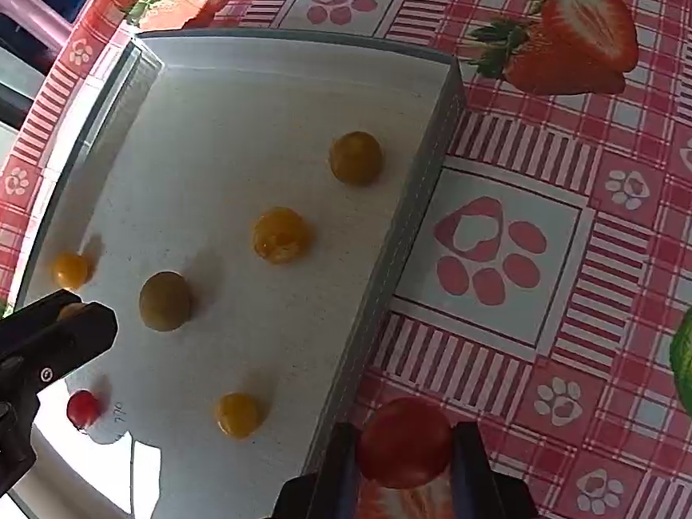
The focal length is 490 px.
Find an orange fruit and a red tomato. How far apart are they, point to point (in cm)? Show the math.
Orange fruit: pixel (283, 236), depth ≈ 19.8 cm
Red tomato: pixel (407, 441), depth ≈ 11.1 cm
Difference in the image plane ≈ 7.9 cm
Depth difference = 19.8 - 11.1 = 8.7 cm
Straight-line distance = √(difference in the image plane² + depth difference²) = √(7.9² + 8.7²) = 11.8 cm
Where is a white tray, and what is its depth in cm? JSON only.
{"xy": [207, 128], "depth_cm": 24.2}
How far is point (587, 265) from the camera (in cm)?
18.8
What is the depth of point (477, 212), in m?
0.202
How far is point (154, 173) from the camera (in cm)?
24.7
